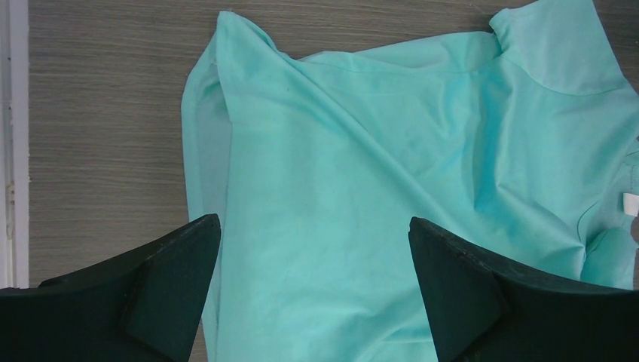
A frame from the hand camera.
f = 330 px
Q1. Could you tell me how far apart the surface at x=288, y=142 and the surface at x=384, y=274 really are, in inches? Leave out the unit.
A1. 7.0

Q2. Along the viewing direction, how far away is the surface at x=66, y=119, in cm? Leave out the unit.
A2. 31.7

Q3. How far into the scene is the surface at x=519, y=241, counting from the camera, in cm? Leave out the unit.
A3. 34.6

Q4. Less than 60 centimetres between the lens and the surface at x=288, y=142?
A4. Yep

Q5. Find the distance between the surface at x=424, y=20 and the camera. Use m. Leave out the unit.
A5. 0.362

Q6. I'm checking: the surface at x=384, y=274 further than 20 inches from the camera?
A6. Nope

